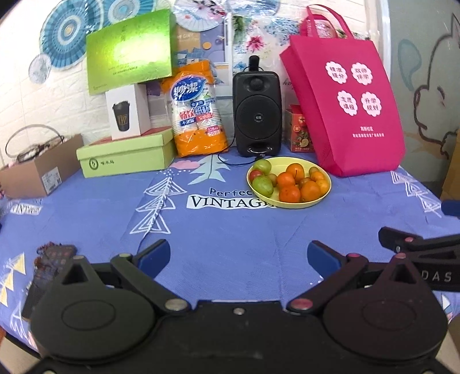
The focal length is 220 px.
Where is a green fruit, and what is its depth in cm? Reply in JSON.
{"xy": [262, 185], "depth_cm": 41.4}
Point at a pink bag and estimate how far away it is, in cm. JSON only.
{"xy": [341, 85], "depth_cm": 48.1}
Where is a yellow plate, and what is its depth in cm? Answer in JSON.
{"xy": [278, 161], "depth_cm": 52.3}
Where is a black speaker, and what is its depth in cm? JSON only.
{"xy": [258, 112], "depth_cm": 52.3}
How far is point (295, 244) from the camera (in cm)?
31.1
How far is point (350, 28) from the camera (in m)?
0.496
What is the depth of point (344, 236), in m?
0.315
